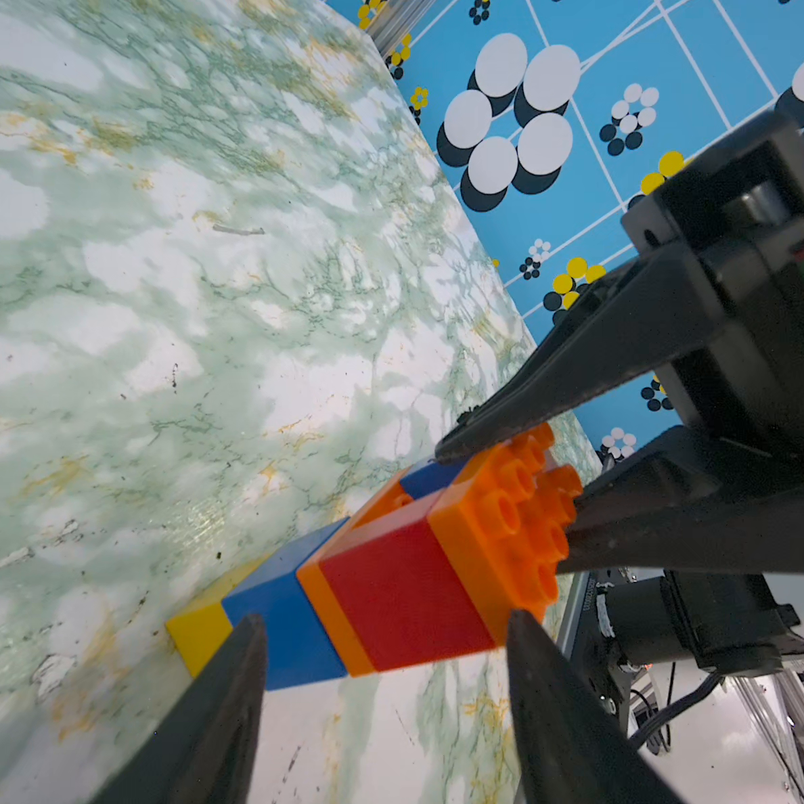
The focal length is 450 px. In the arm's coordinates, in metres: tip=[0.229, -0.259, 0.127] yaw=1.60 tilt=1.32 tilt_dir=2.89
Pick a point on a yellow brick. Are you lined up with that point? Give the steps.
Yellow brick: pixel (201, 627)
Where the gripper would land if it went straight down: (139, 703)
Offset right in the picture ≈ 0.006 m
Offset up in the picture ≈ 0.019 m
Picture right, in the arm's axes = (cos(yaw), sin(yaw)) = (cos(1.60), sin(1.60)) = (-0.029, 1.000)
Picture up, in the arm's axes = (-sin(yaw), cos(yaw)) = (-1.000, -0.029)
Move = offset right × picture right + offset up × picture up = 0.006 × (-0.029, 1.000) + 0.019 × (-1.000, -0.029) = (-0.019, 0.005) m
Goal = tip + move = (0.229, -0.259) + (-0.019, 0.005) = (0.210, -0.254) m
Length of the move = √((-0.019)² + 0.005²) = 0.01965 m
Lined up (within 0.02 m)? 0.01965 < 0.02, so yes
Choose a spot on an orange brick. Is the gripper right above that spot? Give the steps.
Orange brick: pixel (503, 514)
Where the gripper would land if it went straight down: (139, 703)
Offset right in the picture ≈ 0.018 m
Offset up in the picture ≈ 0.023 m
Picture right, in the arm's axes = (cos(yaw), sin(yaw)) = (cos(1.60), sin(1.60)) = (-0.029, 1.000)
Picture up, in the arm's axes = (-sin(yaw), cos(yaw)) = (-1.000, -0.029)
Move = offset right × picture right + offset up × picture up = 0.018 × (-0.029, 1.000) + 0.023 × (-1.000, -0.029) = (-0.024, 0.017) m
Goal = tip + move = (0.229, -0.259) + (-0.024, 0.017) = (0.205, -0.242) m
Length of the move = √((-0.024)² + 0.017²) = 0.029 m
Lined up (within 0.02 m)? 0.029 ≥ 0.02, so no
